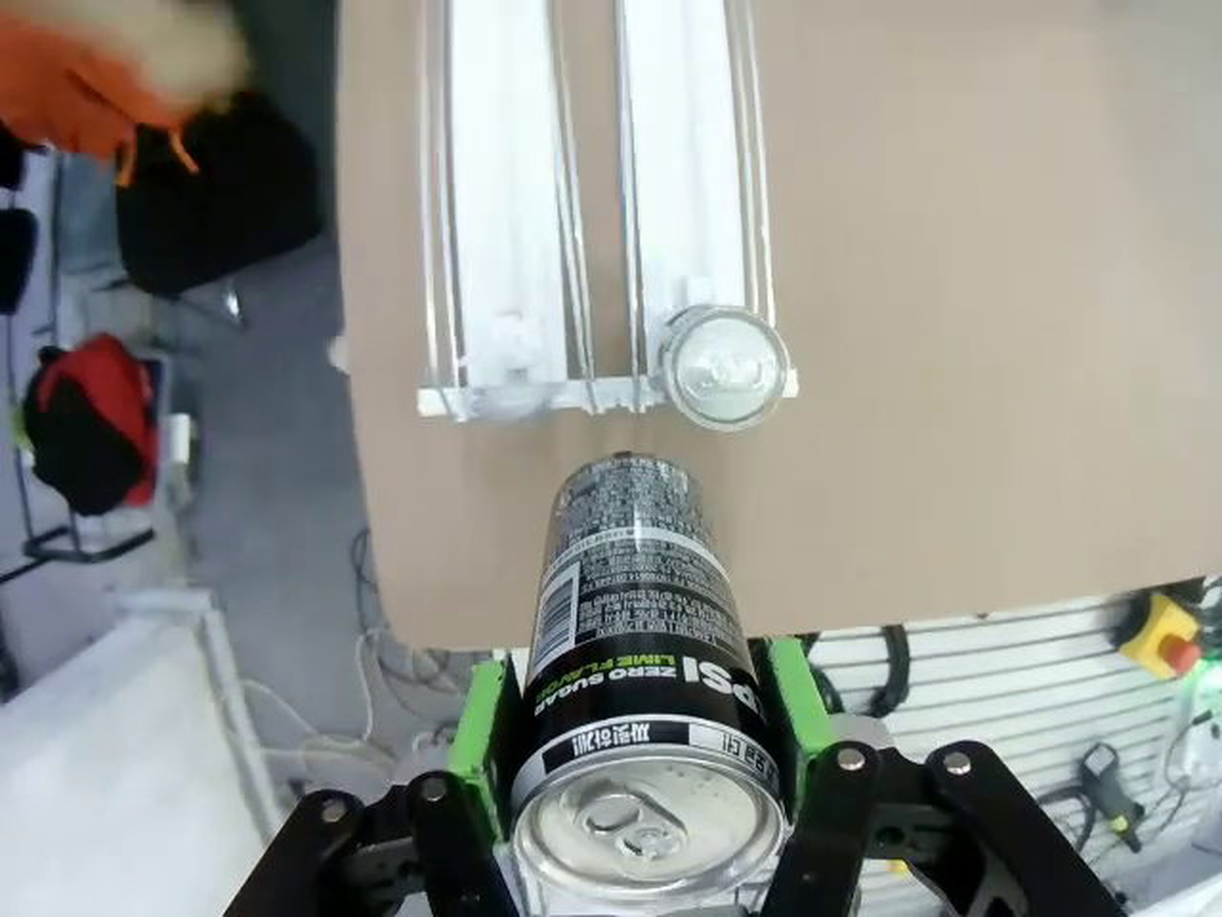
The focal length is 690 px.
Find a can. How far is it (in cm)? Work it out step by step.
Pixel: (722, 358)
Opposite edges: (661, 368), (789, 368)
Span in the image = 789 − 661 = 128 px
Actual span ≈ 5.8 cm
Depth = focal length × actual span / span in the image = 690 × 5.8 / 128 = 31.3 cm
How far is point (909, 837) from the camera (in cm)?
9.8
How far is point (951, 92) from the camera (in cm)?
39.5
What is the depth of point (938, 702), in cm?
64.1
